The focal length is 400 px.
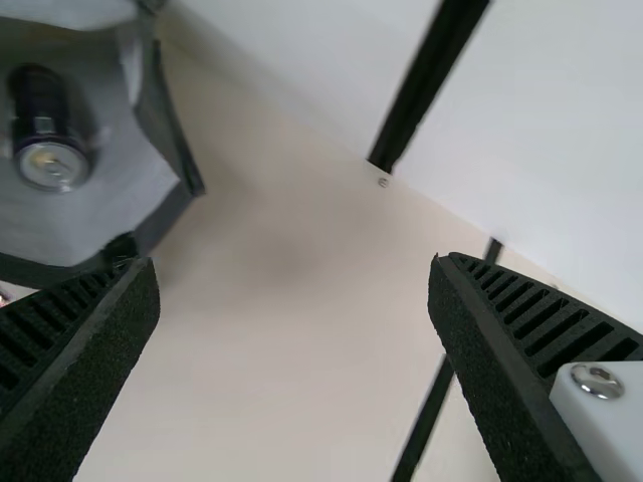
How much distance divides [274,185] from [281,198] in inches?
0.80

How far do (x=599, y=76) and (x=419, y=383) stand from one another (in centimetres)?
32.4

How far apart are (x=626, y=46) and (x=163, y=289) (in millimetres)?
454

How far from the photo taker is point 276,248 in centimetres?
44.3

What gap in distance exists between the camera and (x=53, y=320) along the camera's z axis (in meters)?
0.083

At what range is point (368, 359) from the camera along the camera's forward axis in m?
0.405

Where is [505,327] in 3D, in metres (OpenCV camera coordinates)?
(0.038, 0.018, 0.080)

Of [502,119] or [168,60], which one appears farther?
[168,60]

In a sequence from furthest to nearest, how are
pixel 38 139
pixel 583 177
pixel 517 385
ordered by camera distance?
pixel 583 177
pixel 38 139
pixel 517 385

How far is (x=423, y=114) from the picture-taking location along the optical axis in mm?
443

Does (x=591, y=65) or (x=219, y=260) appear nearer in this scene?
(x=591, y=65)

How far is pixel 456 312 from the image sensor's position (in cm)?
9.5

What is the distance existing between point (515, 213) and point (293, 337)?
0.302m

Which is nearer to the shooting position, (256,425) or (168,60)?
(256,425)

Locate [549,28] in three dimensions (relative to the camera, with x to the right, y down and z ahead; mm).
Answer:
(188, -175, 323)

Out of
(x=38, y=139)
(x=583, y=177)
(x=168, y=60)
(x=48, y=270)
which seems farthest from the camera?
(x=168, y=60)

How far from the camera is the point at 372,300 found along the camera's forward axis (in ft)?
1.434

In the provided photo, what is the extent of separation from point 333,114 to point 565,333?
473mm

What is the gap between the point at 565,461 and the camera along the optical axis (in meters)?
0.054

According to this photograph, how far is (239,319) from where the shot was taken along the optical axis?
1.299 feet

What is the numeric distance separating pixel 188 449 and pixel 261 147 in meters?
0.348

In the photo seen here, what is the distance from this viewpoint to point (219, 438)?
343 mm

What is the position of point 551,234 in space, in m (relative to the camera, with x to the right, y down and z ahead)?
(0.273, -0.007, 0.467)
